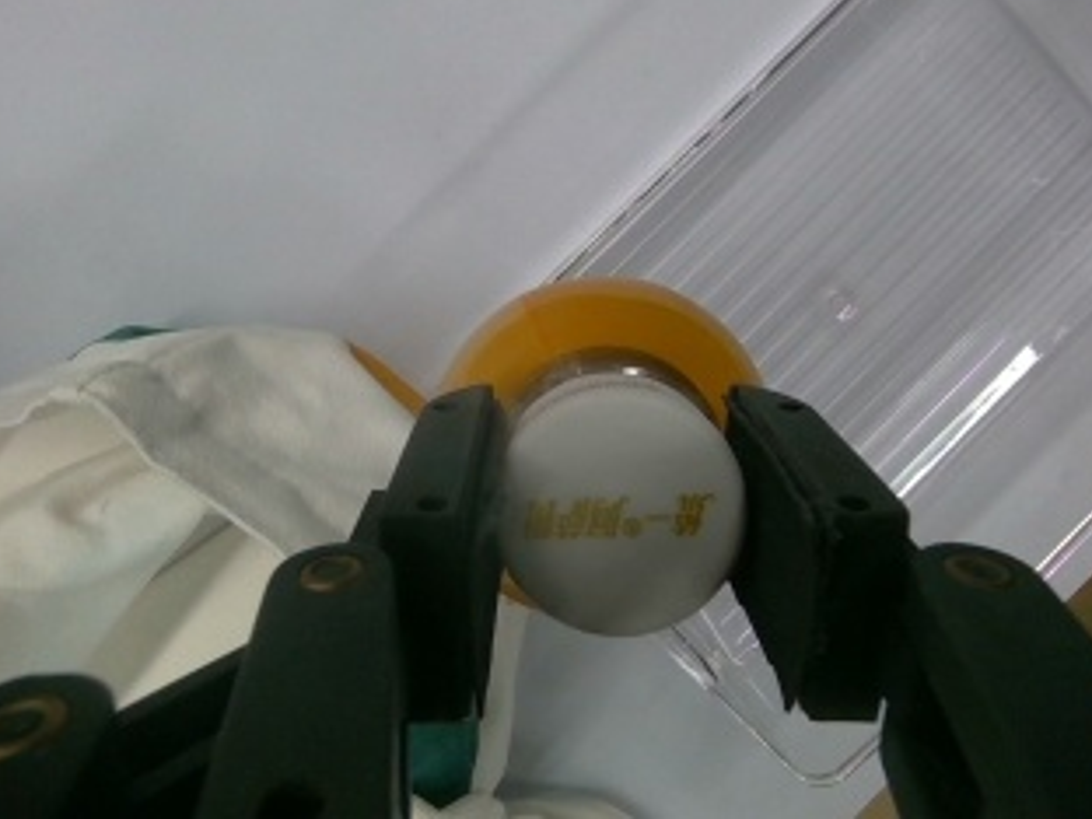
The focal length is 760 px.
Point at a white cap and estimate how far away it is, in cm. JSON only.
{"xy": [624, 519], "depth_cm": 9.1}
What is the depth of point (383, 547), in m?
0.075
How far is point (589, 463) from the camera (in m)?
0.090
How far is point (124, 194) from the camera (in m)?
0.261
